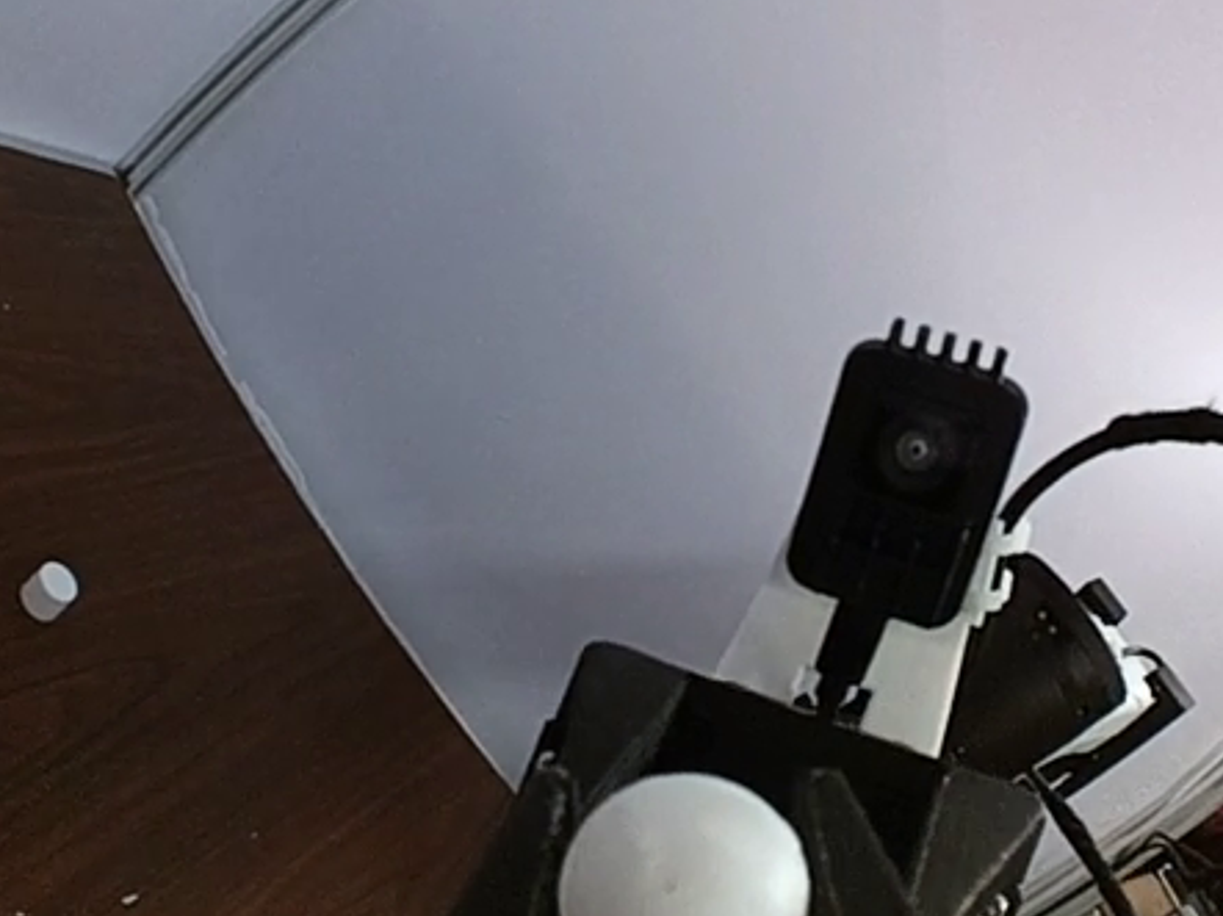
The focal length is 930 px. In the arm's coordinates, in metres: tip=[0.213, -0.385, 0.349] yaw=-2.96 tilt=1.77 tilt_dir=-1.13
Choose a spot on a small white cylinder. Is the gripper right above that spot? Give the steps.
Small white cylinder: at (48, 590)
Going straight down, the gripper lands: below the image
Offset right in the image ≈ -0.118 m
Offset up in the image ≈ 0.278 m
Image right, in the arm's axes = (cos(yaw), sin(yaw)) = (cos(-2.96), sin(-2.96)) = (-0.984, -0.181)
Image up, in the arm's axes = (-sin(yaw), cos(yaw)) = (0.181, -0.984)
Move = offset right * image right + offset up * image up = -0.118 * (-0.984, -0.181) + 0.278 * (0.181, -0.984) = (0.166, -0.252) m
New position = tip + move = (0.213, -0.385) + (0.166, -0.252) = (0.379, -0.637) m
Length of the move = sqrt(0.166^2 + (-0.252)^2) = 0.302 m
Lined up (within 0.02 m)? 0.302 >= 0.02, so no
